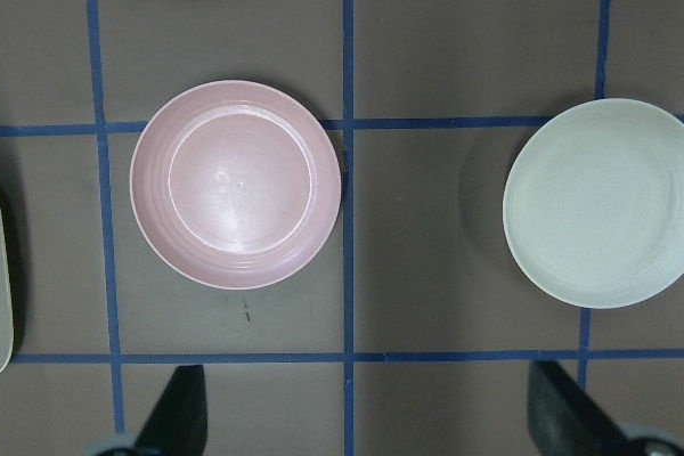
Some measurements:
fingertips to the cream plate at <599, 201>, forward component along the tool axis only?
0.362m
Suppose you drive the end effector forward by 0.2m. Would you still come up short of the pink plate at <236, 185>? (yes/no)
yes
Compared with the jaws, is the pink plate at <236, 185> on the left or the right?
left
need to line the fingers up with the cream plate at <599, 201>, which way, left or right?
right
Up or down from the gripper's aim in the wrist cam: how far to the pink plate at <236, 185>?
up: 0.015m
